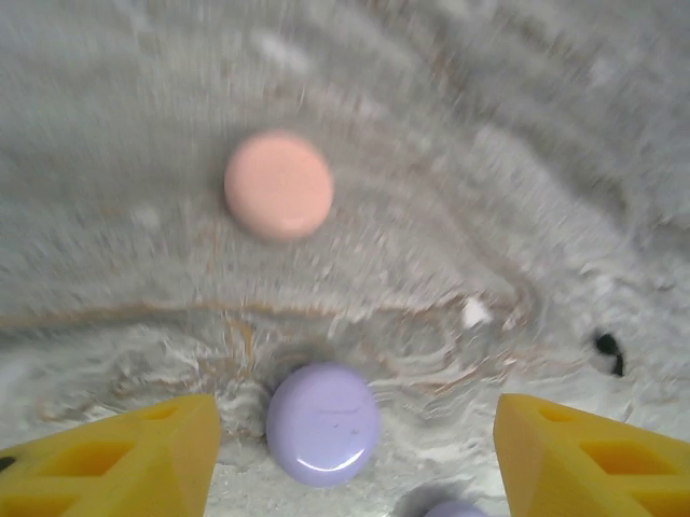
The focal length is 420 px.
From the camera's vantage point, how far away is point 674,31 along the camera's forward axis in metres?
0.476

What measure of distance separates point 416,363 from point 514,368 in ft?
0.236

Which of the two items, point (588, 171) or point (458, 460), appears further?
point (588, 171)

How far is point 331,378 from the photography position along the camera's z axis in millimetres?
177

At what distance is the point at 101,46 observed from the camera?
18.1 cm

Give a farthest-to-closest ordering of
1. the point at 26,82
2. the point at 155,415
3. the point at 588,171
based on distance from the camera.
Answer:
the point at 588,171 → the point at 26,82 → the point at 155,415

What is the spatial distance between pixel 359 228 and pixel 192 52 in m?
0.118

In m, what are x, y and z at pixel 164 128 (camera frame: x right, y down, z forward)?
(-0.082, -0.058, 0.186)

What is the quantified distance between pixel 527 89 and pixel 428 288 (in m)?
0.192

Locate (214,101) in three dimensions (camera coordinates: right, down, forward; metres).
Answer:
(-0.065, -0.075, 0.200)

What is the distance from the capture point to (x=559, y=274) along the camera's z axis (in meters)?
0.290

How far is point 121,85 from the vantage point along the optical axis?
0.596 feet

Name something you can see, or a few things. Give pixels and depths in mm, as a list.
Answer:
- lavender disc [321,423]: 169 mm

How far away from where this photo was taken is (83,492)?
0.057m

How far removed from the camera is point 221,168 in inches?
7.66

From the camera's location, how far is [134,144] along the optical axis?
0.179 m

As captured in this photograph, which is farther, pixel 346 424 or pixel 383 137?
pixel 383 137

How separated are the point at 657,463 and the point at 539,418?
18 millimetres
